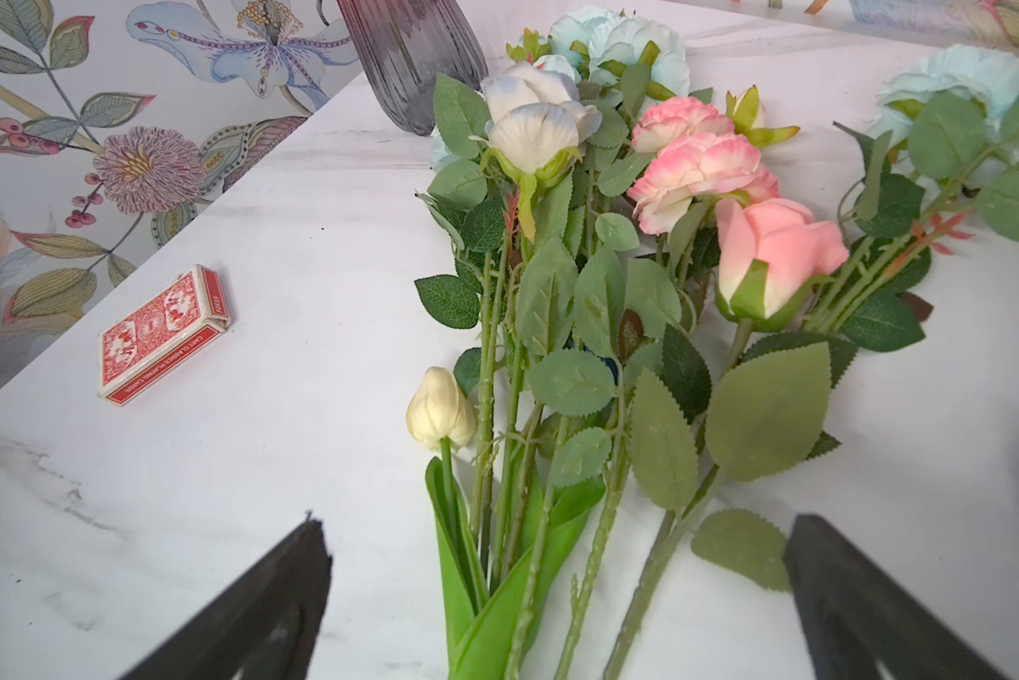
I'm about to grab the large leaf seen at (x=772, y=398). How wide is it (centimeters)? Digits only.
5
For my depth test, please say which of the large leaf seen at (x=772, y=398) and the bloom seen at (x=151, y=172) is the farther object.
bloom
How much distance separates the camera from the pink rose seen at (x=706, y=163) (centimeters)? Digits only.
23
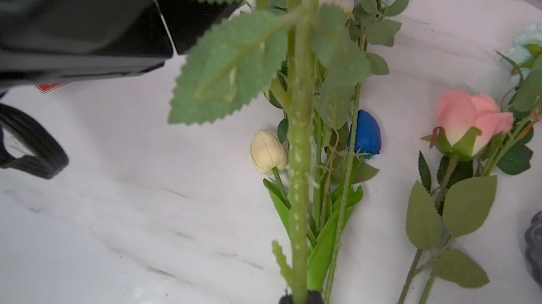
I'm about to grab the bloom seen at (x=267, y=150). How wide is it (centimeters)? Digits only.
3
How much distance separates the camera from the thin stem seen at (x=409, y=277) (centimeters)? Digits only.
25
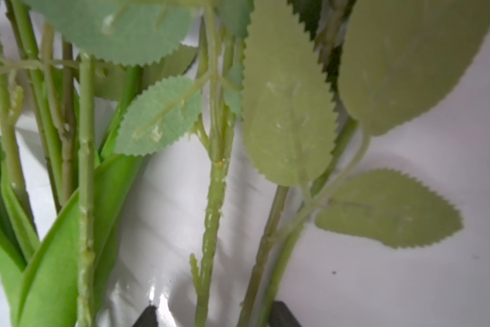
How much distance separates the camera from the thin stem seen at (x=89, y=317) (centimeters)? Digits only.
8
